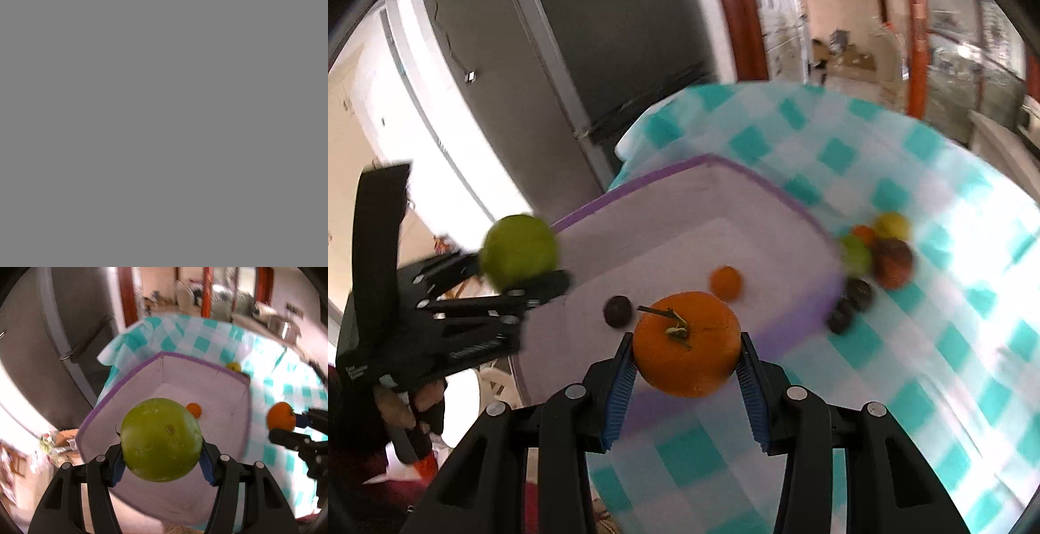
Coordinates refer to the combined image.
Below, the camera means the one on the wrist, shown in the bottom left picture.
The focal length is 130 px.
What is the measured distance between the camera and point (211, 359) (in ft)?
1.501

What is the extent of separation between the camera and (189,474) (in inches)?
9.79

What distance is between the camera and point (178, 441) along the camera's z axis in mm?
76

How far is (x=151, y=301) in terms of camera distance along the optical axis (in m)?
3.399

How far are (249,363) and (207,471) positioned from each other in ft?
1.702

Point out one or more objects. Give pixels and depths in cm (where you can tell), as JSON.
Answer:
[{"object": "grey refrigerator", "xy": [41, 348]}, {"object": "big green fruit", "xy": [161, 439], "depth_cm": 7.4}]

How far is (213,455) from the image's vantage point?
7.8cm

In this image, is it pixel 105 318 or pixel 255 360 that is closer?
pixel 255 360

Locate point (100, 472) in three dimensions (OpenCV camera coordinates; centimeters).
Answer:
(-3.7, 4.0, 5.9)

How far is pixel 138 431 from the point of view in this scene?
2.98 inches

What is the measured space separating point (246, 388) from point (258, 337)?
310mm

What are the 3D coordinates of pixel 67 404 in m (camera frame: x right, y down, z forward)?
(-0.577, 0.004, 0.593)

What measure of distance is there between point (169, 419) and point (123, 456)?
43 mm

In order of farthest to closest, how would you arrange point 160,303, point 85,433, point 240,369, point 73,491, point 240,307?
point 160,303
point 240,307
point 240,369
point 85,433
point 73,491

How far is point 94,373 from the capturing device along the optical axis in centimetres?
61.3

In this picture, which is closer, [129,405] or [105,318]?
[129,405]

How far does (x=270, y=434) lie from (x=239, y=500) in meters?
0.220

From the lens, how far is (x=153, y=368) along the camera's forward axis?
13.57 inches
